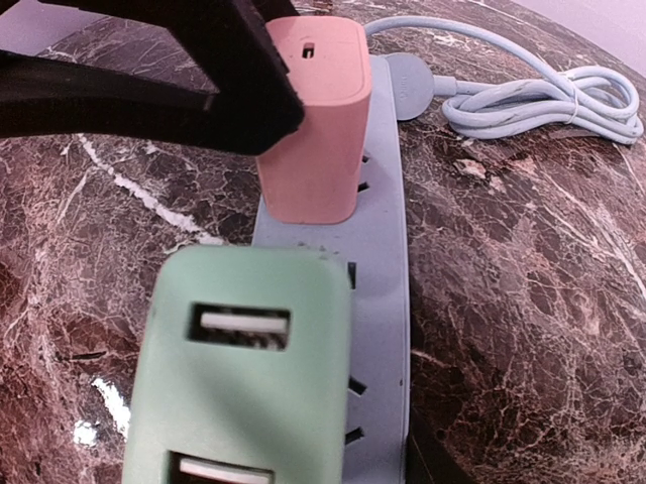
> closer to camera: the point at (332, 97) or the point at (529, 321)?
The point at (332, 97).
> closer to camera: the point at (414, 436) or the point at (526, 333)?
The point at (414, 436).
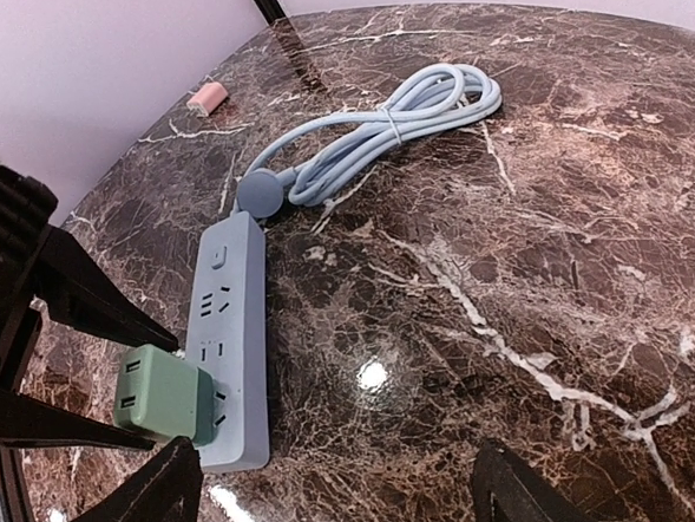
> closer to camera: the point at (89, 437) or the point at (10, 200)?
The point at (10, 200).
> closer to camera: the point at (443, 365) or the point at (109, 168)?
The point at (443, 365).
